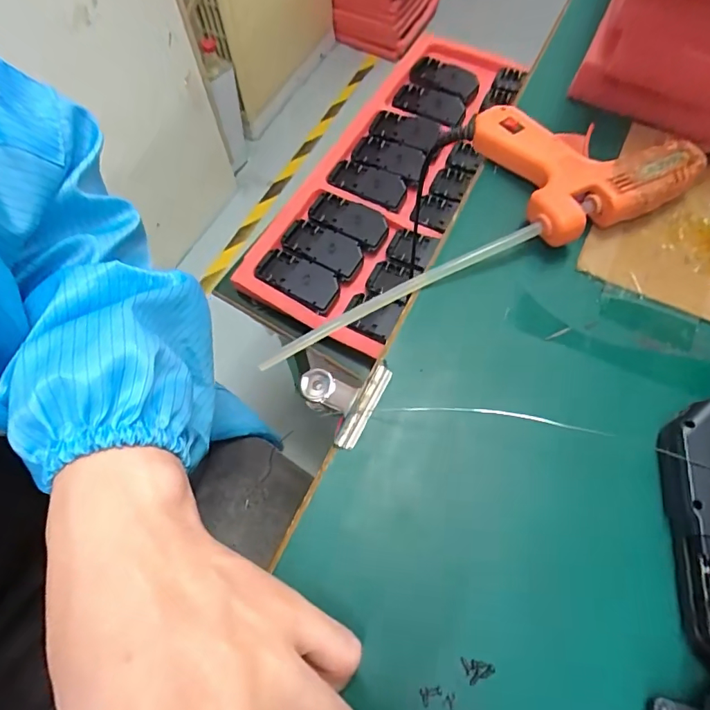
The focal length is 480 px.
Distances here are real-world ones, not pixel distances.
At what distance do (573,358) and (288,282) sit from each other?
41.7 centimetres

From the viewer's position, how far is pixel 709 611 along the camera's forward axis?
204 mm

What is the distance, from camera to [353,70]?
5.366 ft

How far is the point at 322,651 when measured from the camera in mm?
189

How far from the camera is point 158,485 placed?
206mm

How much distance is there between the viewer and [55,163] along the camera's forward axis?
0.891 ft

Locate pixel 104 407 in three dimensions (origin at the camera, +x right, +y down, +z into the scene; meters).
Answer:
(-0.114, 0.024, 0.217)

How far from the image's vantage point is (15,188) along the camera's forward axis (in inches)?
10.14

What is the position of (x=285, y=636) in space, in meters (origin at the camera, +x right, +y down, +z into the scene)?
(-0.027, 0.109, 0.185)

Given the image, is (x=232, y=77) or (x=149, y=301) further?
(x=232, y=77)

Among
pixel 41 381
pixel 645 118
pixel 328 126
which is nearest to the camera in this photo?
pixel 41 381

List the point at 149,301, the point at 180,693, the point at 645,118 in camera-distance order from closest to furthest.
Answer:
the point at 180,693 < the point at 149,301 < the point at 645,118

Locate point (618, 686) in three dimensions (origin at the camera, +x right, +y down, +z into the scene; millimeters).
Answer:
(114, 144, 206)

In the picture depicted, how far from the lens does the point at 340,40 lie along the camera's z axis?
61.04 inches

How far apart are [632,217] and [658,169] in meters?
0.030

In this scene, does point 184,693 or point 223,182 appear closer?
point 184,693

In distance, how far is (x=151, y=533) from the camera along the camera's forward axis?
193 mm

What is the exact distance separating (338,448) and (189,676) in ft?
0.381

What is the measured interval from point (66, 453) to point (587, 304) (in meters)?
0.282

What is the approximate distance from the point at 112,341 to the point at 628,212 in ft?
0.990

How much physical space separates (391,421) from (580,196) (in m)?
0.178

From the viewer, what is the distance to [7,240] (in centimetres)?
25.5

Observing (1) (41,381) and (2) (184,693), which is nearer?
(2) (184,693)
